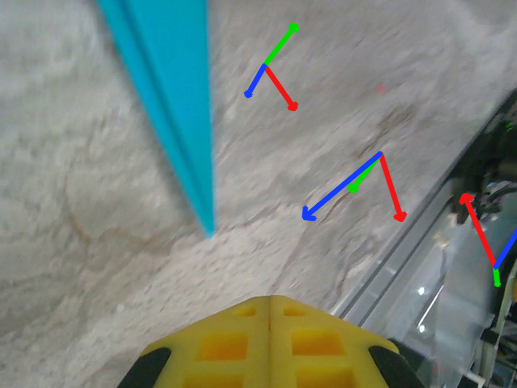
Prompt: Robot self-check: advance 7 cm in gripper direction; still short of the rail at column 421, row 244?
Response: yep

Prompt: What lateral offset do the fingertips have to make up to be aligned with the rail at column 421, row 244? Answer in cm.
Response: 13.6 cm right

